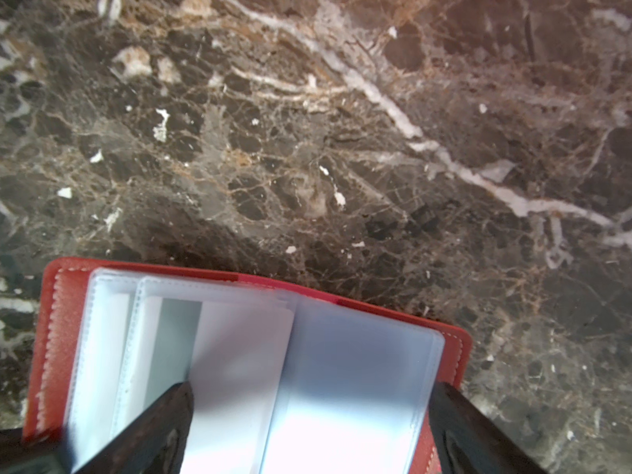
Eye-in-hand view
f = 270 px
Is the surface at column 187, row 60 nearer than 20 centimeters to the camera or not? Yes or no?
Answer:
yes
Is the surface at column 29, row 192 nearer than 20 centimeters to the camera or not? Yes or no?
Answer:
yes
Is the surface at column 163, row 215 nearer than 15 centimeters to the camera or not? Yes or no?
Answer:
yes
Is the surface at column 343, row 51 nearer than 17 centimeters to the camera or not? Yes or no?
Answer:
yes
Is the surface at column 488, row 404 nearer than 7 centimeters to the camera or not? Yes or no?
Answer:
no
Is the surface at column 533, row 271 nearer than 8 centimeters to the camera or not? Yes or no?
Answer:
no
